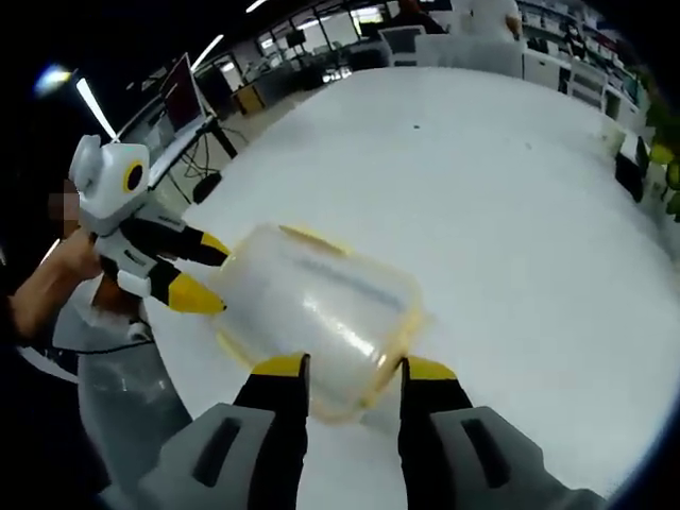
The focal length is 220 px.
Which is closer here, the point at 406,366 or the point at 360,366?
the point at 406,366

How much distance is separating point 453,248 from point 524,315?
99 millimetres

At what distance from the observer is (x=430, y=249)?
217 mm

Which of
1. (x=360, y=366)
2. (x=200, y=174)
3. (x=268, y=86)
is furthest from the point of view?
(x=268, y=86)

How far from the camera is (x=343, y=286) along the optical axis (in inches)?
7.56

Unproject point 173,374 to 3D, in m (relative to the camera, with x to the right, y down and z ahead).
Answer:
(-0.268, 0.177, 0.229)

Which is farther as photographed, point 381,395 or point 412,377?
point 381,395

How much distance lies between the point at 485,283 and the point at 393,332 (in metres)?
0.101

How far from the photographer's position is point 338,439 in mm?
148

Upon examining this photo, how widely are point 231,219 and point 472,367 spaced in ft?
1.357

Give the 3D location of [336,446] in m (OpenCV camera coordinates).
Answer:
(-0.011, 0.163, 0.144)

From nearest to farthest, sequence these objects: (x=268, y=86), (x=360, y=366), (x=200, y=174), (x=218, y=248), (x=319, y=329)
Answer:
1. (x=360, y=366)
2. (x=319, y=329)
3. (x=218, y=248)
4. (x=200, y=174)
5. (x=268, y=86)

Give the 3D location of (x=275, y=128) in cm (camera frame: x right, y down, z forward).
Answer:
(-22.2, -39.3, 57.1)

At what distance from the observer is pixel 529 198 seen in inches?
8.15

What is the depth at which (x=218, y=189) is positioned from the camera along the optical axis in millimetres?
463

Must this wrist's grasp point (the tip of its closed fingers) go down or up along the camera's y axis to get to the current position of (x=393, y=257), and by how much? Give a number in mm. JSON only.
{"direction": "up", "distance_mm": 56}

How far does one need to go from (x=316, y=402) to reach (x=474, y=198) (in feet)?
0.881

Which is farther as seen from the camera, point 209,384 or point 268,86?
point 268,86

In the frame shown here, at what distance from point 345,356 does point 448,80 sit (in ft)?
2.473

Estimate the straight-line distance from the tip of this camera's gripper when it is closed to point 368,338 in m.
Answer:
0.032

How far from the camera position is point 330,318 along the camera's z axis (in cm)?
17.7

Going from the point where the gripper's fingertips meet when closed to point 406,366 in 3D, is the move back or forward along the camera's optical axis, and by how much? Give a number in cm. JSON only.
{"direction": "back", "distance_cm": 4.0}

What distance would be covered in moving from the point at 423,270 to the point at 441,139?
0.792 ft

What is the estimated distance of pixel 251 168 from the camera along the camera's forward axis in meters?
0.455

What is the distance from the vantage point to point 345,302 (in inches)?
7.19

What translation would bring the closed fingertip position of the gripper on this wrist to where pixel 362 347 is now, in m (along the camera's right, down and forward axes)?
(-0.001, 0.010, 0.028)

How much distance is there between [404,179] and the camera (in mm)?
281
